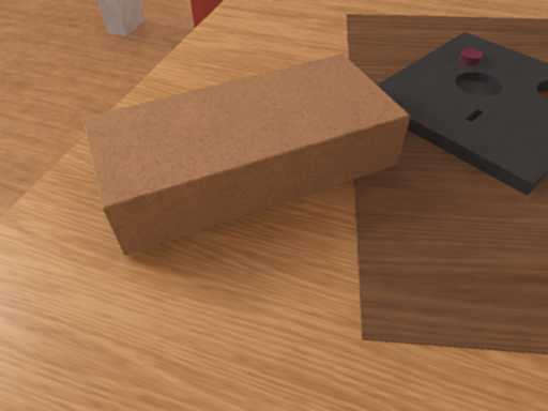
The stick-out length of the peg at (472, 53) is 0.7 centimeters.
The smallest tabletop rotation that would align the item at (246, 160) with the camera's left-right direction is 24 deg.
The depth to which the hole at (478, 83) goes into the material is 0.8 centimeters.
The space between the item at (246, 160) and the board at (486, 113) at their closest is 1.5 centimeters.
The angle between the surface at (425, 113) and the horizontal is 0 deg.
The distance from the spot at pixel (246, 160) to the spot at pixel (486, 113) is 20.1 centimeters.
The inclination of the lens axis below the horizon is 48 deg.
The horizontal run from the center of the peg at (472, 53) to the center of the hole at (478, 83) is 3.7 centimeters.
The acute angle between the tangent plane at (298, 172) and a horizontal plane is 90 deg.
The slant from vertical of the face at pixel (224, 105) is 90 deg.
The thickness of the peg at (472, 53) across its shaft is 1.7 centimeters.
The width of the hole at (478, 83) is 3.7 centimeters.
